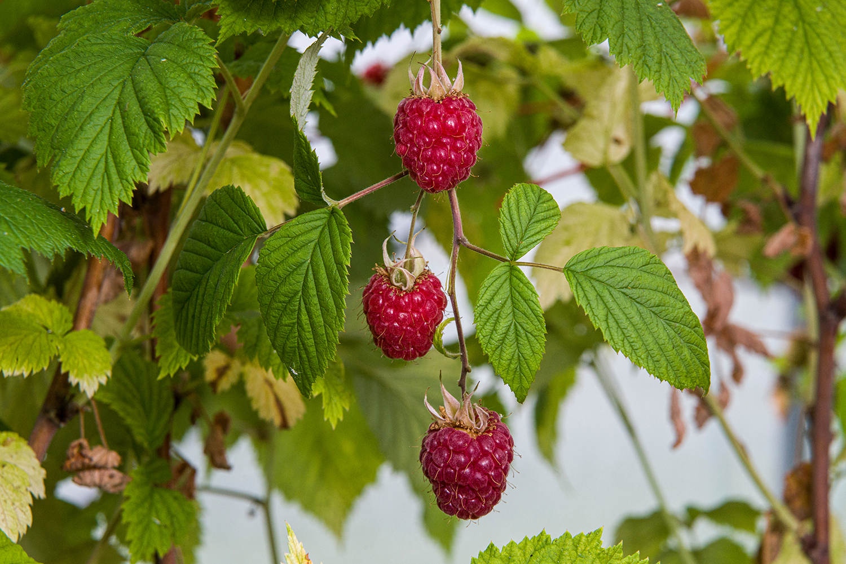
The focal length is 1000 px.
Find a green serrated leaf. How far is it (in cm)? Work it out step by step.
Location: (113, 105)
Opposite edges: (52, 181), (176, 23)
Size in pixels = sqrt((176 - 52)^2 + (181 - 23)^2) = 201 px
Actual size ≈ 4.2 cm
Distance = focal length * actual size / size in pixels = 1000 * 4.2 / 201 = 20.9 cm
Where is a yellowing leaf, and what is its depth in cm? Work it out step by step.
Location: (230, 172)
Opposite edges: (155, 155), (294, 192)
Size in pixels = sqrt((294 - 155)^2 + (192 - 155)^2) = 144 px
Actual size ≈ 4.1 cm
Distance = focal length * actual size / size in pixels = 1000 * 4.1 / 144 = 28.5 cm
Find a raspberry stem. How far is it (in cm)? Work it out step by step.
Location: (453, 284)
Opposite edges: (436, 0), (463, 396)
Size in pixels = sqrt((463 - 436)^2 + (396 - 0)^2) = 397 px
Actual size ≈ 8.2 cm
Distance = focal length * actual size / size in pixels = 1000 * 8.2 / 397 = 20.7 cm
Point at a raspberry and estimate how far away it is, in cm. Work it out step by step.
Location: (467, 457)
Opposite edges: (465, 394), (472, 518)
Size in pixels = sqrt((472 - 465)^2 + (518 - 394)^2) = 124 px
Actual size ≈ 2.7 cm
Distance = focal length * actual size / size in pixels = 1000 * 2.7 / 124 = 21.8 cm
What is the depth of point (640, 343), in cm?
20.8
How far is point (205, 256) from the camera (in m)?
0.23
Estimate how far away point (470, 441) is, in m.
0.22
